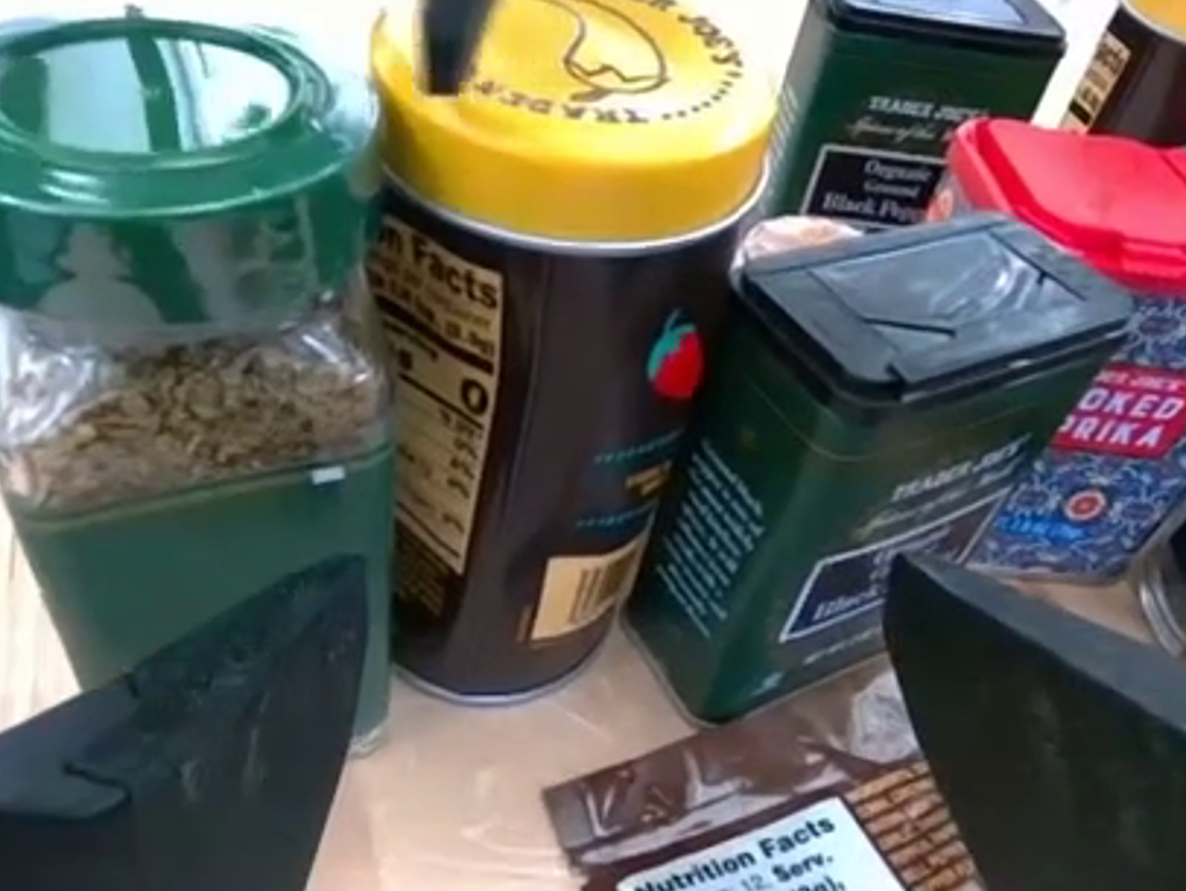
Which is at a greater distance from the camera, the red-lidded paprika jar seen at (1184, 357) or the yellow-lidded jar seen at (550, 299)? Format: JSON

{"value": "red-lidded paprika jar"}

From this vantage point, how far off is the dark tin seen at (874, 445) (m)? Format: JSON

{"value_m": 0.122}

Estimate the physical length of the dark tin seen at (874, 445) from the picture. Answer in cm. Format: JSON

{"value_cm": 9.3}

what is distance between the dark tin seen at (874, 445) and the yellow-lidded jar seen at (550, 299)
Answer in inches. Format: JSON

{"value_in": 1.9}

